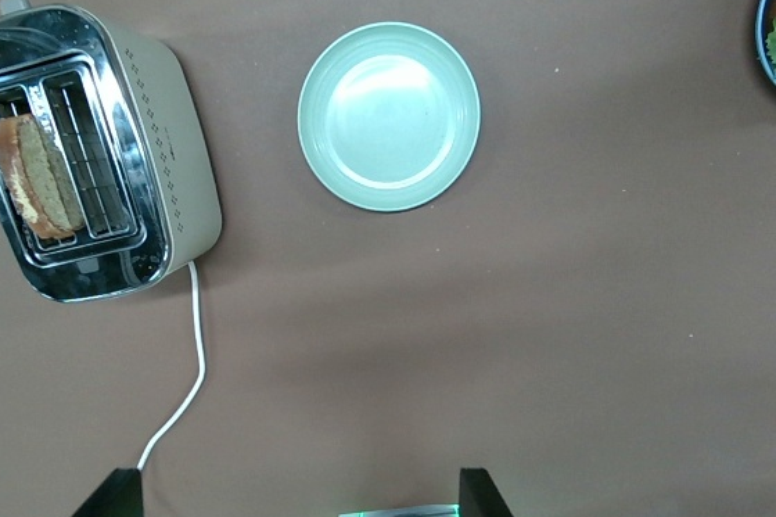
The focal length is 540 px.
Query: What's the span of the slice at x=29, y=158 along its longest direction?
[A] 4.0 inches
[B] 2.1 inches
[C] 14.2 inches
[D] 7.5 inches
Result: A
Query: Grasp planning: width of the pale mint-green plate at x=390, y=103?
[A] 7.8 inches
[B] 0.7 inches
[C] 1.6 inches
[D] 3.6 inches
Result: A
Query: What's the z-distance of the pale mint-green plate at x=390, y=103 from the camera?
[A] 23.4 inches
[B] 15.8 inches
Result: A
